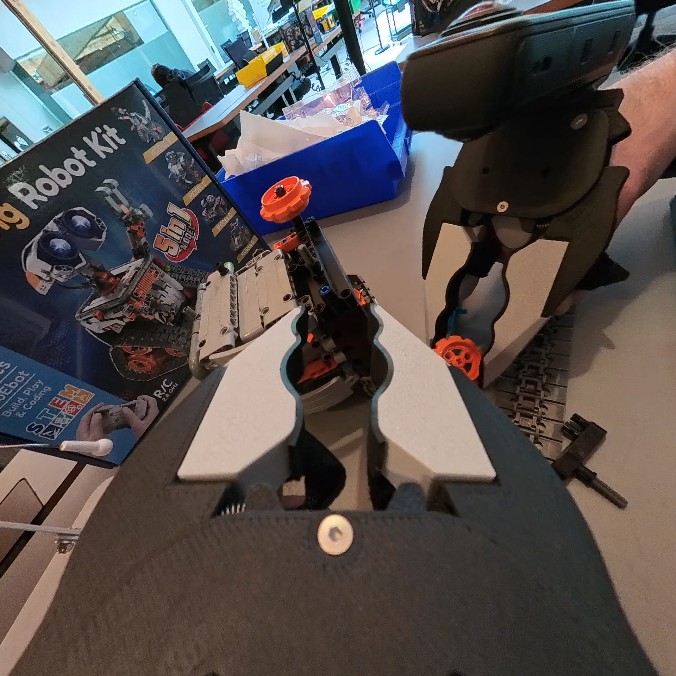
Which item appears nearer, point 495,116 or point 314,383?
point 495,116

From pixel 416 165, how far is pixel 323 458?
433 mm

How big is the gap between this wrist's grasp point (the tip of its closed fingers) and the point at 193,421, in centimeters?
9.4

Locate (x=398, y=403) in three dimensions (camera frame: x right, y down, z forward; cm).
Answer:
(1.7, 1.8, 8.0)

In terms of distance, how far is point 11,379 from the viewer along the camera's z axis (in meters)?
0.233

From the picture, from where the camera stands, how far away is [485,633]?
0.129 ft

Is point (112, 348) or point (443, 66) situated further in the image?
point (112, 348)

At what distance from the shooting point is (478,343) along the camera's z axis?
22.5 centimetres

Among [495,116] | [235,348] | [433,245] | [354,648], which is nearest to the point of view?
[354,648]

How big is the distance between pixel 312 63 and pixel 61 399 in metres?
3.191

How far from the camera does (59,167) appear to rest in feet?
0.780

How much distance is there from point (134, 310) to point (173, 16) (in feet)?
24.187

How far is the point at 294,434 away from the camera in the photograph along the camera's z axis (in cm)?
7.3

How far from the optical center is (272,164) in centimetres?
37.9

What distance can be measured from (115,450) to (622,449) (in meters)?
0.416

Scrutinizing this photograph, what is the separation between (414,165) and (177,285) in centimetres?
37.4

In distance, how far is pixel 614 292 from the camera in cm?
20.6

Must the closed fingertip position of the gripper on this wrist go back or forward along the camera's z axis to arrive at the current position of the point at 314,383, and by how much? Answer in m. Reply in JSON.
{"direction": "forward", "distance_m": 0.053}

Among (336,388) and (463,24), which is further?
(336,388)

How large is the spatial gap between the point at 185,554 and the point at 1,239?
12.30 inches

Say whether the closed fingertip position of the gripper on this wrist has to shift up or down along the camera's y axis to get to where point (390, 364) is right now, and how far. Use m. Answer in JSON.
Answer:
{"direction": "down", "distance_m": 0.024}

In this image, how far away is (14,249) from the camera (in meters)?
0.224

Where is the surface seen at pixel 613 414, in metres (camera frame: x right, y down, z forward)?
(0.161, 0.045, 0.166)

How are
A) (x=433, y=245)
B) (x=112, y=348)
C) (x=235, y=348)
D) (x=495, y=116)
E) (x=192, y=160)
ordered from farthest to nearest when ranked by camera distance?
1. (x=192, y=160)
2. (x=112, y=348)
3. (x=433, y=245)
4. (x=235, y=348)
5. (x=495, y=116)

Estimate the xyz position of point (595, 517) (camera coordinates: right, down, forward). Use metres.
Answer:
(0.132, 0.092, 0.145)

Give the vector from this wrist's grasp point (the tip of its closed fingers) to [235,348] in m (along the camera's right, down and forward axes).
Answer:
(-0.057, 0.021, 0.005)

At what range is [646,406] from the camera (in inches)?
6.39
